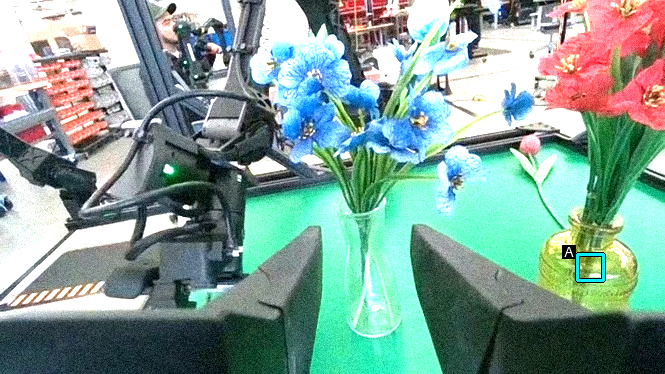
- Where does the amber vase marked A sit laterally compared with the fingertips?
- 7.4 inches to the right, roughly.
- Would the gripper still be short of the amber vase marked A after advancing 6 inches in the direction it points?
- no
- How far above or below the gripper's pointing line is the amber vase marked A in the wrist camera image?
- It's 3.7 inches down.
